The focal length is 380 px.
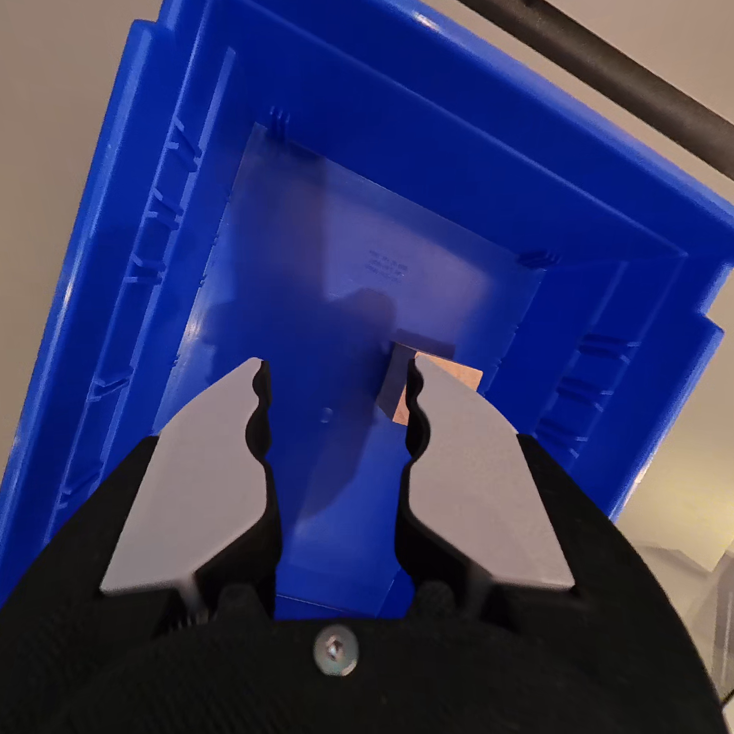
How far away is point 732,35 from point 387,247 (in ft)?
0.76

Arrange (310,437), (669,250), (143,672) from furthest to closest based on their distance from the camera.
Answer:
(310,437)
(669,250)
(143,672)

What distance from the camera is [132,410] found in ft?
0.57

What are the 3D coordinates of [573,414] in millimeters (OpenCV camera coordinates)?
(98, 23, 189)

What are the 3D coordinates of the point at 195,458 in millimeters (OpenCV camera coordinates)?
(-39, 21, 83)

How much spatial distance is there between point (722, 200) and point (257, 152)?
19.2 cm

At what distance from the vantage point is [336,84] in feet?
0.48

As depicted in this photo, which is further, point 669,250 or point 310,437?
point 310,437

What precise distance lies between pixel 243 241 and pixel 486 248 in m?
0.14

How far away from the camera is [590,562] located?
0.07 metres

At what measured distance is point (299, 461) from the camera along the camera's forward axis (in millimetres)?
234

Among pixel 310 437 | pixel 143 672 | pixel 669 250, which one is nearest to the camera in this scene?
pixel 143 672

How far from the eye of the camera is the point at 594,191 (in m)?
0.15

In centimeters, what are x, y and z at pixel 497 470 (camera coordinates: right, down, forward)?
(2.8, 2.3, 8.4)

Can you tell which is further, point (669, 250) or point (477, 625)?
point (669, 250)

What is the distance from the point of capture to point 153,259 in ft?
0.47

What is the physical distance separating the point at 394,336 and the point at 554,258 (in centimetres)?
9.5

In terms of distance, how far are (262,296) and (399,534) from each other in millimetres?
166

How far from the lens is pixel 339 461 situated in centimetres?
24.0

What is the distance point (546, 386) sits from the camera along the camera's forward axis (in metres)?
0.21

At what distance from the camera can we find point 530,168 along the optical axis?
0.508 ft

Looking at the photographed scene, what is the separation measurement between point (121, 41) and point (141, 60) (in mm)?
122
